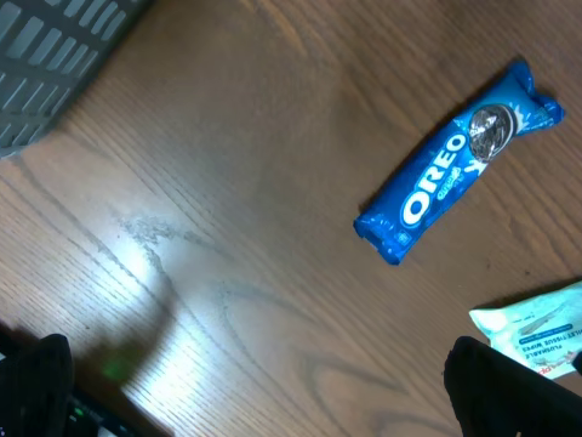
Please say if the green packet at (572, 321) is on the left or right of the tool. Reply in plain English.
=> Measured against the claw, the green packet at (572, 321) lies right.
Determine the axial distance between the fingertips and the green packet at (572, 321). In cm, please. Reply in plain English.
=> In the pointing direction, the distance still to close between the jaws and the green packet at (572, 321) is 22.6 cm.
